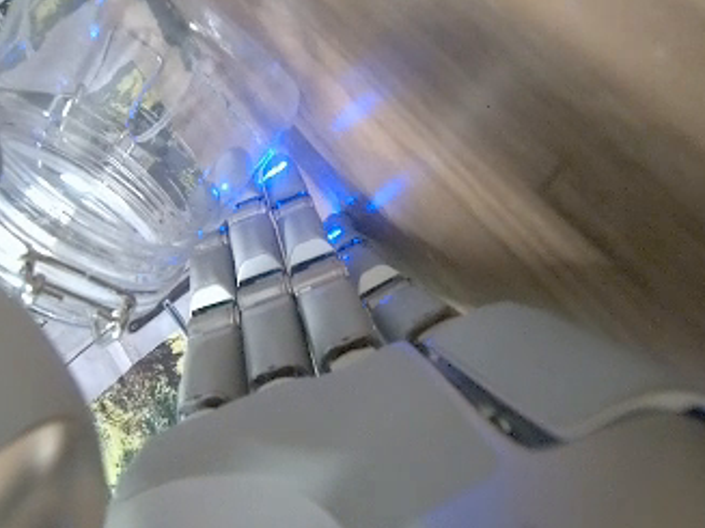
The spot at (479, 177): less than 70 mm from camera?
no
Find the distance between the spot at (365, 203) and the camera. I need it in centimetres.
about 17.1 cm
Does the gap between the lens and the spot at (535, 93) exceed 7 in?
no
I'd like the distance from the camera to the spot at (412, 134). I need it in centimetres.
about 12.0 cm
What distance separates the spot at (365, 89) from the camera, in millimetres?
about 126 mm
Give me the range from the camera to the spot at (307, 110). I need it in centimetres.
about 16.6 cm
